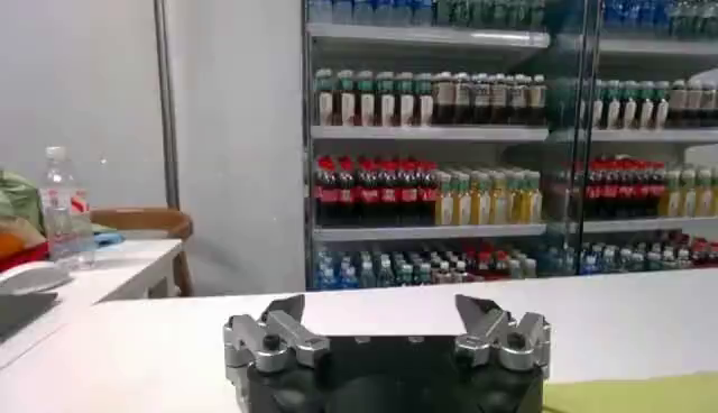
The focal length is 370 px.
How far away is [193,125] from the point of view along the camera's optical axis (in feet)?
5.703

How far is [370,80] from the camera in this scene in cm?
130.6

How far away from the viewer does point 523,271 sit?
145.9 cm

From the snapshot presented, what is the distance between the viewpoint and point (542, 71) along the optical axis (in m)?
1.423

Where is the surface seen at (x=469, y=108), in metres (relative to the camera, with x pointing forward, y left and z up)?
(1.367, -0.404, 0.380)

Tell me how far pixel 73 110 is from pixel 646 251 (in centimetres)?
263.4

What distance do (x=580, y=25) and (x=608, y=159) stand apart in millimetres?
625

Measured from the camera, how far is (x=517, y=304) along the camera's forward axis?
0.538 m

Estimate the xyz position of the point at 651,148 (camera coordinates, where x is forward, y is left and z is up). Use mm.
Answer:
(1821, -1444, 309)

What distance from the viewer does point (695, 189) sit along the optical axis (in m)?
1.533

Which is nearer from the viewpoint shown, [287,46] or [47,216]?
[47,216]

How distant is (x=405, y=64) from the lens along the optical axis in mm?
1574

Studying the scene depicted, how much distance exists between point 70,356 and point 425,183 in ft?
3.717

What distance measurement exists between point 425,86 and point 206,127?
3.434 feet

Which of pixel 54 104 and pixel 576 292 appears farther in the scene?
pixel 54 104

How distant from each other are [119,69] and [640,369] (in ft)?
6.751

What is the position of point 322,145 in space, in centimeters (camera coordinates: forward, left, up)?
(157.3, 16.0, 27.8)

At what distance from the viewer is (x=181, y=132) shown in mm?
1738

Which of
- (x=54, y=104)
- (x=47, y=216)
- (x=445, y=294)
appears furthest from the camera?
(x=54, y=104)

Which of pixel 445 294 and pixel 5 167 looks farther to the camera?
pixel 5 167

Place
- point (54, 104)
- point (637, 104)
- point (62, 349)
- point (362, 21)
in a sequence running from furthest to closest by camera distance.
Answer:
point (54, 104) → point (637, 104) → point (362, 21) → point (62, 349)

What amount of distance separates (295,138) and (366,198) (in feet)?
2.123

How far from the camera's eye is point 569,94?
51.17 inches
